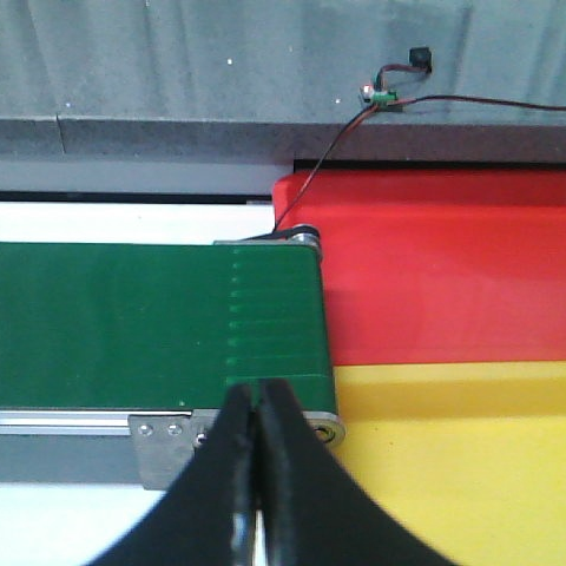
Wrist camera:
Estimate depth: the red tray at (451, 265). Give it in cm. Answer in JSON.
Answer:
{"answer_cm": 51}
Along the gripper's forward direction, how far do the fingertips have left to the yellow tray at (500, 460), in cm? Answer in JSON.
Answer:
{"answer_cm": 20}
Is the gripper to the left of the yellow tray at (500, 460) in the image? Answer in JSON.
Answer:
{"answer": true}
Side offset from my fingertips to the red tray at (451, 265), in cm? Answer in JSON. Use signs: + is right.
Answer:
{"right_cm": 17}
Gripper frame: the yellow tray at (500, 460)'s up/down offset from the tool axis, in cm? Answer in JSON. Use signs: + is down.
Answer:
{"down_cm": 16}
